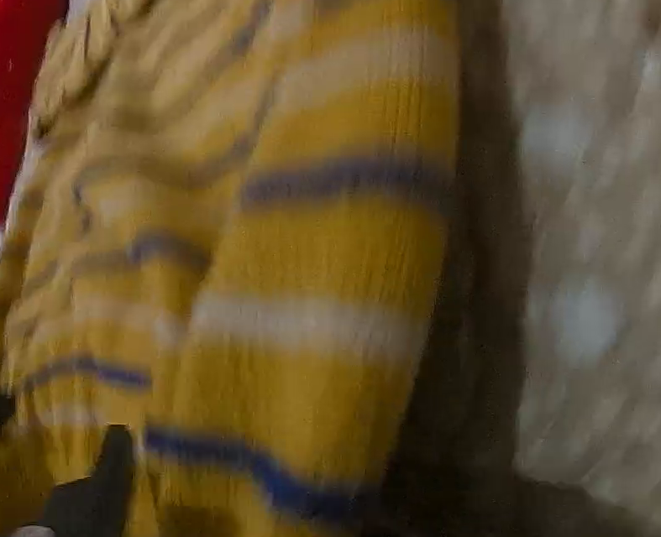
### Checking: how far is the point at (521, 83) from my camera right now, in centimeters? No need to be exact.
~8 cm

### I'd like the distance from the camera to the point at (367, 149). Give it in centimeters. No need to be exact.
~8 cm

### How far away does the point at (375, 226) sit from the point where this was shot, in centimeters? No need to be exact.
~7 cm

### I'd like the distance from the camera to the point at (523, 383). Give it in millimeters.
~75 mm

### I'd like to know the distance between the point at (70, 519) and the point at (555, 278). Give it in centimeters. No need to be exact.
~9 cm

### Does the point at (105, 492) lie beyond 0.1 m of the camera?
no

